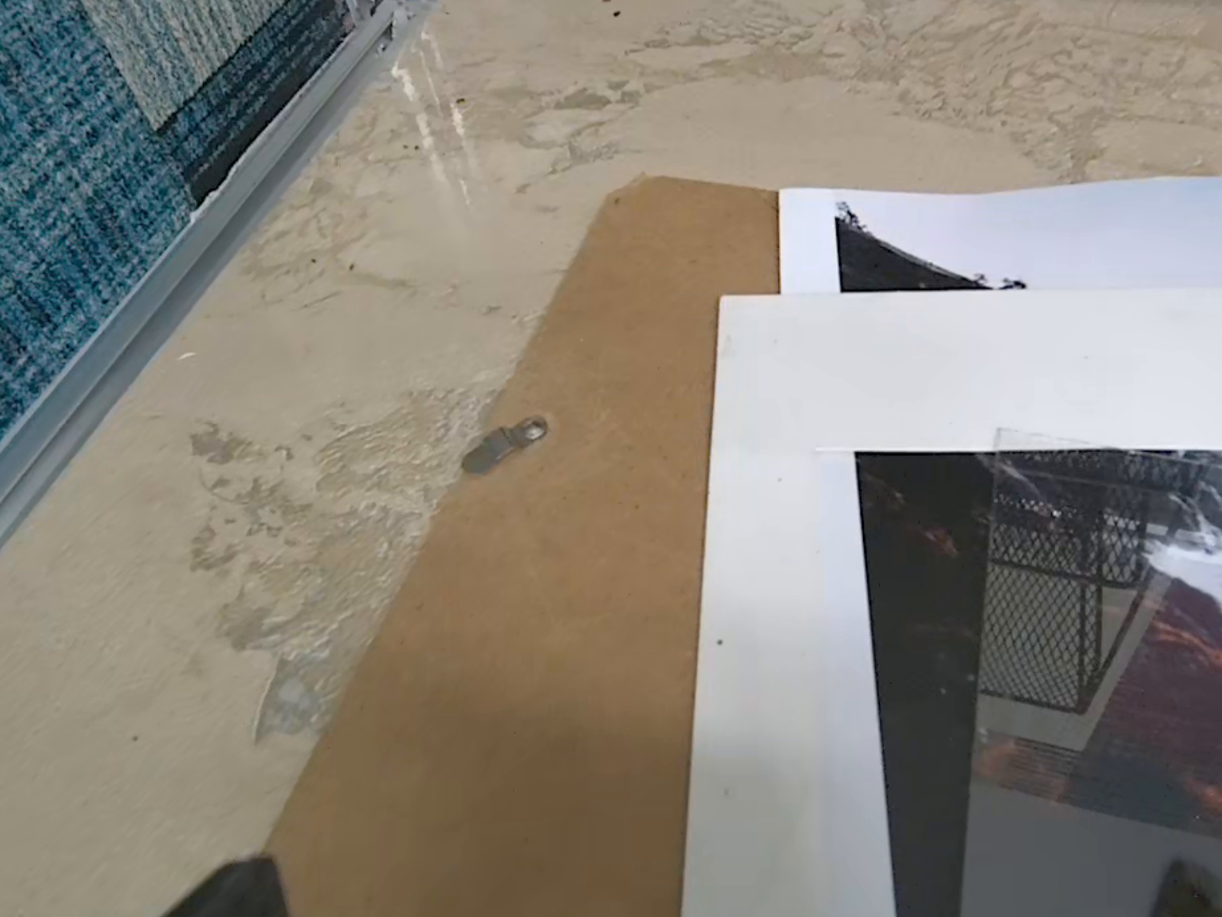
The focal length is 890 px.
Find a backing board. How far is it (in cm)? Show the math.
Position in the image: (534, 736)
Edges: (344, 687), (691, 731)
Span in pixels = sqrt((691 - 344)^2 + (731 - 687)^2) = 350 px
Actual span ≈ 7.3 cm
Depth = focal length * actual span / span in pixels = 890 * 7.3 / 350 = 18.6 cm
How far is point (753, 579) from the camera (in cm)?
19.2
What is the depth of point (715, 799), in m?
0.165
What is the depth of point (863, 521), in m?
0.199
